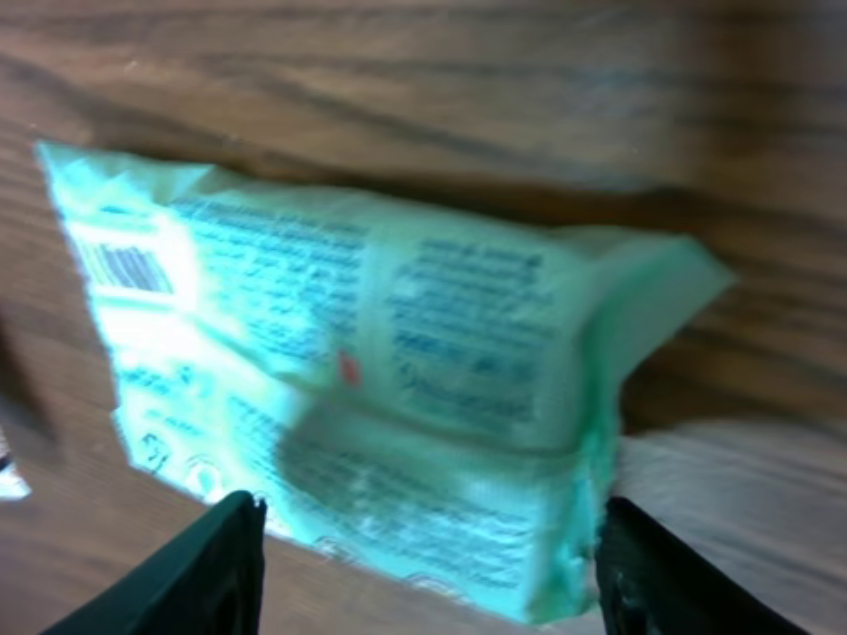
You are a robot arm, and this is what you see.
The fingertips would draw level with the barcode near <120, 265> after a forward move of 0.030 m.
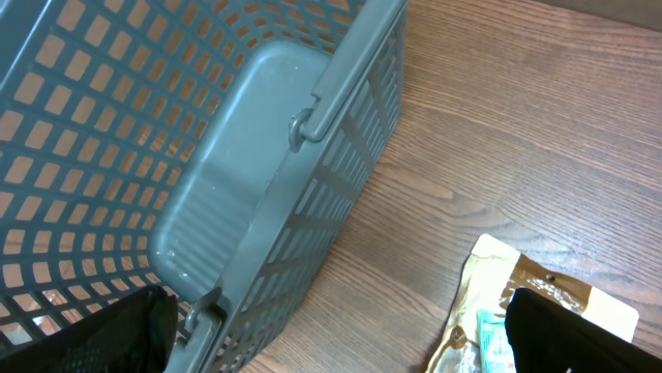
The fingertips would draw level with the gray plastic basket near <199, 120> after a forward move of 0.365 m.
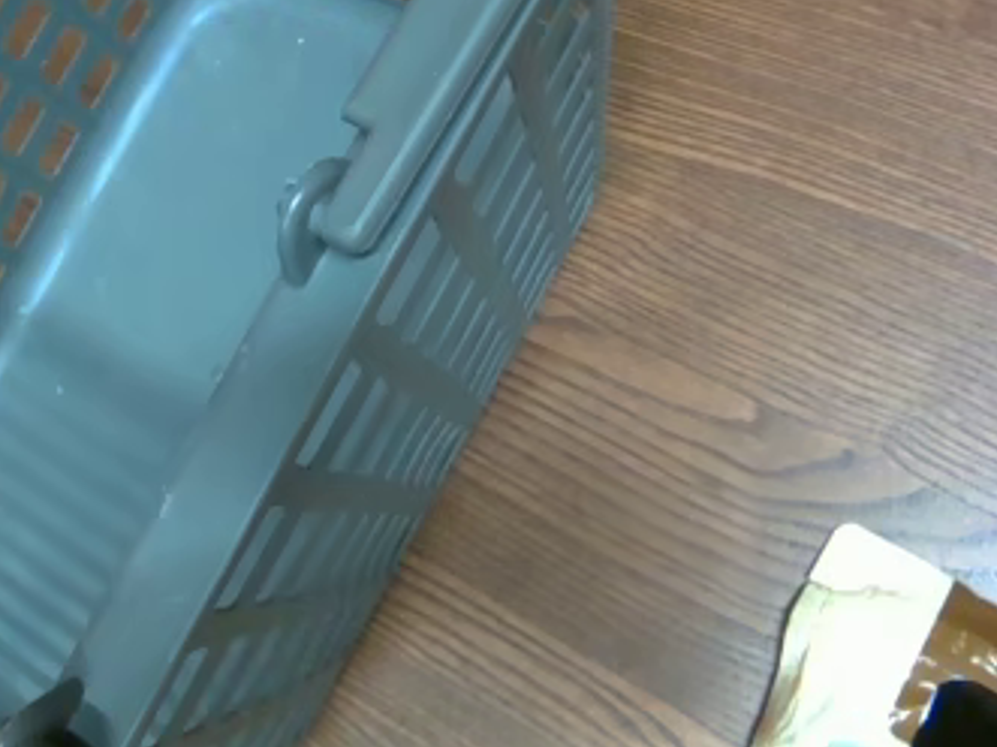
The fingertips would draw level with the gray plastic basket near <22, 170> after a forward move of 0.364 m.
